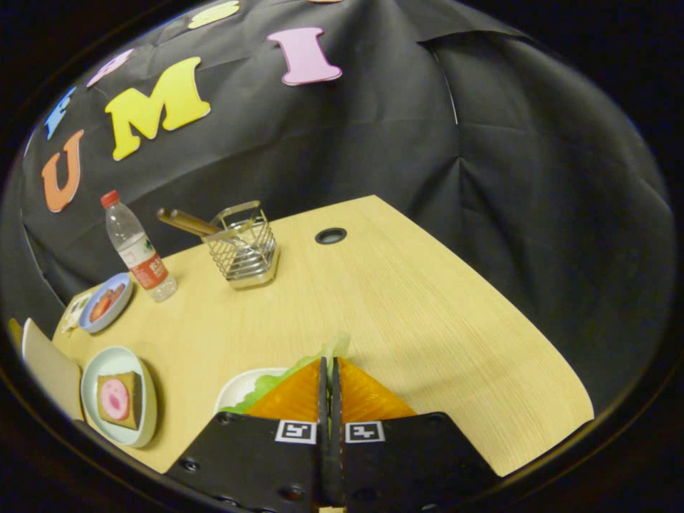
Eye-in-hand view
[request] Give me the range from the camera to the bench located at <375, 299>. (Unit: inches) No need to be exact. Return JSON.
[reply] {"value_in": 10}
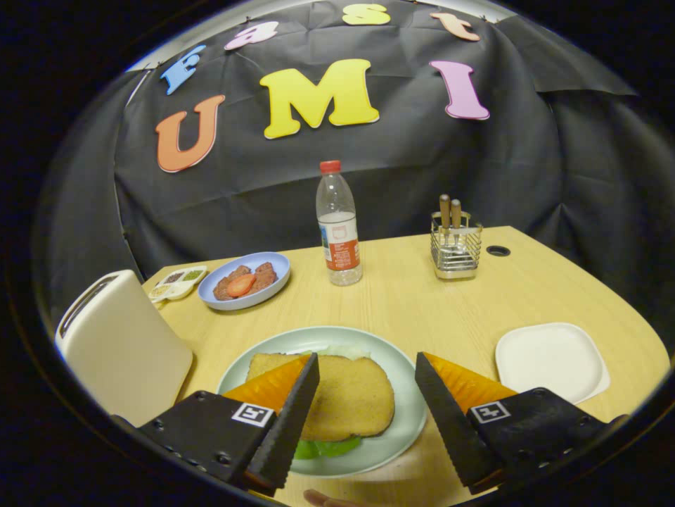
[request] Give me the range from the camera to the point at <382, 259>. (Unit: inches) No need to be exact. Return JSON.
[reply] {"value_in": 19}
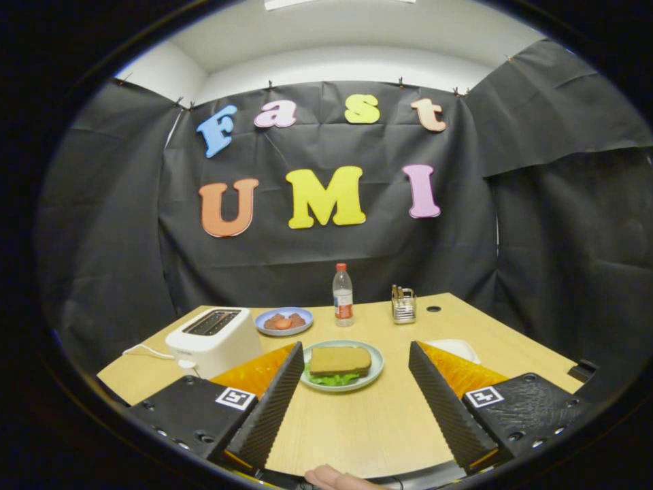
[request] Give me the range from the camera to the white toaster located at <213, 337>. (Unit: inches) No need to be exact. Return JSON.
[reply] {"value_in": 12}
